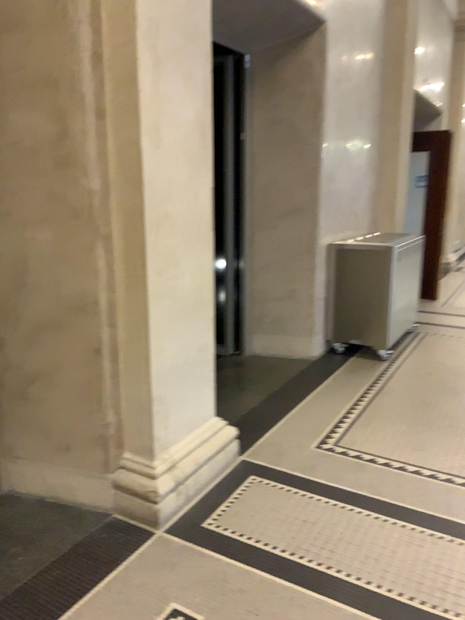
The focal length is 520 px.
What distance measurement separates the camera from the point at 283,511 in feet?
7.97

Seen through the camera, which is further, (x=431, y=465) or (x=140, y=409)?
(x=431, y=465)

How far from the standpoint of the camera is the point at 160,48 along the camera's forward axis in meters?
2.15

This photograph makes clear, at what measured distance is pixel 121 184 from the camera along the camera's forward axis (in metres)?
2.14

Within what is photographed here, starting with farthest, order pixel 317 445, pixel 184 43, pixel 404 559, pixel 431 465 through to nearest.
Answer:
pixel 317 445 > pixel 431 465 > pixel 184 43 > pixel 404 559

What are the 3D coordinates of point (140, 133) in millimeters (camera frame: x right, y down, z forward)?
(-365, -682, 2076)

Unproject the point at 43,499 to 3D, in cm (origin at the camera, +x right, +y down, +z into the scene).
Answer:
(-92, 96, 253)

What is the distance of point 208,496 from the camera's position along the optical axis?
255cm

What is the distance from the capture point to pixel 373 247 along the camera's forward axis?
4.44m

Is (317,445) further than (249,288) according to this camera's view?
No

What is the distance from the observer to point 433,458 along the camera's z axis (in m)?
2.90

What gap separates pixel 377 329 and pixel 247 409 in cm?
159

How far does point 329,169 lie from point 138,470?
3.21 metres

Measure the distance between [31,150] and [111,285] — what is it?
648 mm

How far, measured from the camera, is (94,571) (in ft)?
6.70

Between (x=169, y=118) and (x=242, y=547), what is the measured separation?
1858 millimetres

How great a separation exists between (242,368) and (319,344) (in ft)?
2.62

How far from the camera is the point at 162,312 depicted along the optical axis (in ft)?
7.78

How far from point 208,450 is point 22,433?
933mm

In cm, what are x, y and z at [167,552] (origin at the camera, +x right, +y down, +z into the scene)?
(-27, 103, 214)

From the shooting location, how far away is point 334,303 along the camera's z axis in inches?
184

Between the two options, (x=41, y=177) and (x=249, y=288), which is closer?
(x=41, y=177)

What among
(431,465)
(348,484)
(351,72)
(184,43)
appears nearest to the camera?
(184,43)
